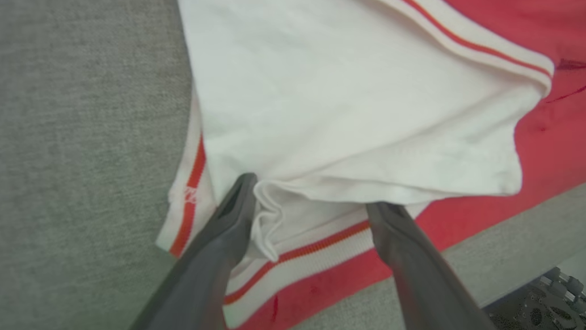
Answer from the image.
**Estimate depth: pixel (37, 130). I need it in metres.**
0.085 m.

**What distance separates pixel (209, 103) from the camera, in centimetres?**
9.7 cm.

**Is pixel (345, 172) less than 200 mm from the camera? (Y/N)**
Y.

